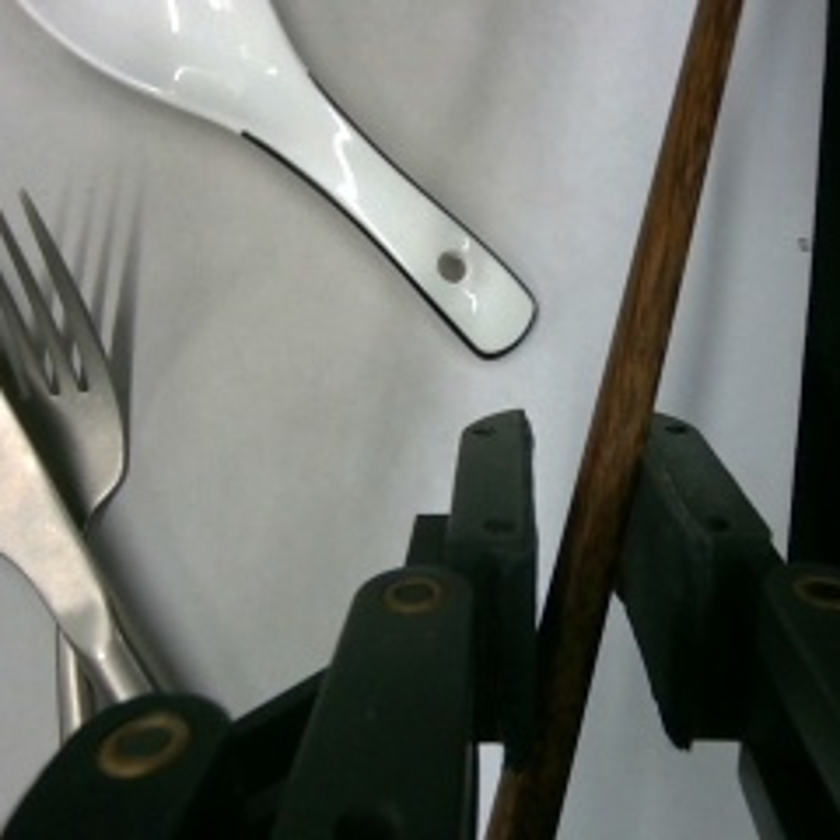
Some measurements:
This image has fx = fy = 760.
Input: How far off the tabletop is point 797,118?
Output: 0 millimetres
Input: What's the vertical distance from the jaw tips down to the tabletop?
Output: 48 millimetres
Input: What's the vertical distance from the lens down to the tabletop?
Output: 161 millimetres
